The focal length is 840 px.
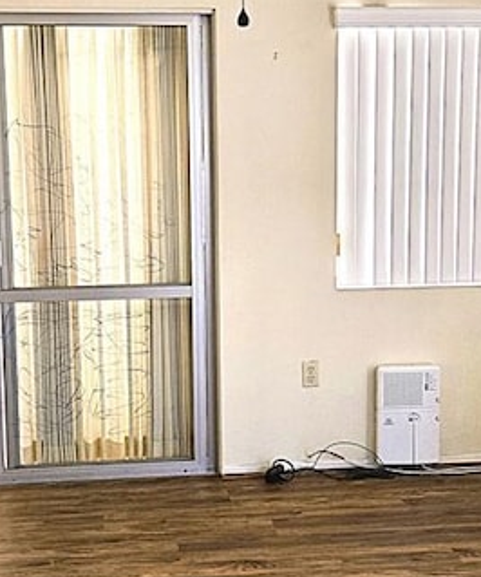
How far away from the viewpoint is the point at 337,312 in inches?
157

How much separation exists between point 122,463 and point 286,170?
5.16 ft

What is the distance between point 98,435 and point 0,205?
1176mm

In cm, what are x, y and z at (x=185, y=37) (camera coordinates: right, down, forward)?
(-25, -114, 372)

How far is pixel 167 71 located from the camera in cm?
376

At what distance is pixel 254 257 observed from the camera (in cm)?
389

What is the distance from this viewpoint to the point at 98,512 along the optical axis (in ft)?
12.0

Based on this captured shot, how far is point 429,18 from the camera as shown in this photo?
12.2 feet

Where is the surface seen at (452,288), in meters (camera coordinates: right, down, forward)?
(1.00, -0.01, 4.02)

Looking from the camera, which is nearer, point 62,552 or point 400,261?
point 62,552

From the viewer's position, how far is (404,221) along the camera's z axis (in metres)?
3.94

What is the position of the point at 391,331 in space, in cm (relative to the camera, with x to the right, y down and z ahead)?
(71, 19, 403)

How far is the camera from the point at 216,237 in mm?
3874

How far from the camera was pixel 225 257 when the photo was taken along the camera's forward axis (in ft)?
12.7

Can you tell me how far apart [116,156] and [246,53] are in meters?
0.76

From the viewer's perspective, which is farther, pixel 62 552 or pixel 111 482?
pixel 111 482

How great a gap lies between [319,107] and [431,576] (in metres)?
1.98

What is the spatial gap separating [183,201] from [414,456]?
1620 millimetres

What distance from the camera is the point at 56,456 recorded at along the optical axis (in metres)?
4.05

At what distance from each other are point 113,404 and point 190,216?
965mm
